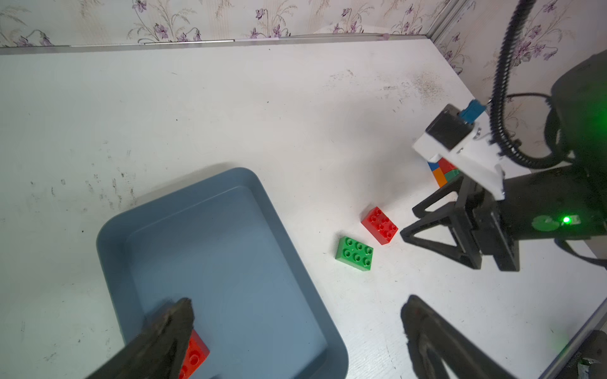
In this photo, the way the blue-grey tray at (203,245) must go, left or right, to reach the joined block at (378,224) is right.
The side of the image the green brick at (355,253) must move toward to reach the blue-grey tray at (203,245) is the left.
